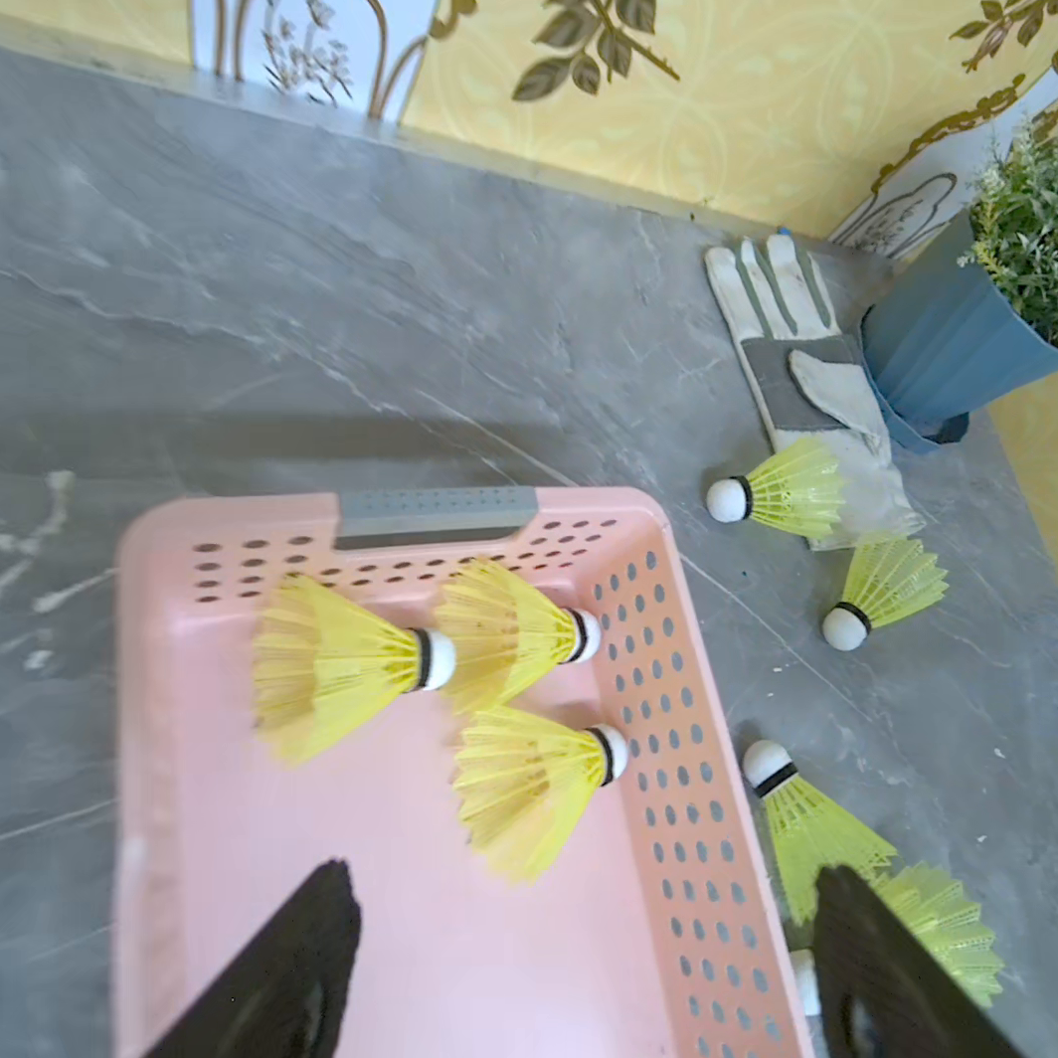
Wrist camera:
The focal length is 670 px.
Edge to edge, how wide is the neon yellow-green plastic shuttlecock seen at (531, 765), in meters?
I'd put it at 0.06 meters.
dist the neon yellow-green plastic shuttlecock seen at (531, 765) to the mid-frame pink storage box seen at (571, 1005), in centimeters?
Straight line: 10 centimeters.
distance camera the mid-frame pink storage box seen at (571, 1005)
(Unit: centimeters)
The depth is 29 centimeters.
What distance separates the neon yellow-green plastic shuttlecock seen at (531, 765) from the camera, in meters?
The neon yellow-green plastic shuttlecock seen at (531, 765) sits about 0.29 meters away.
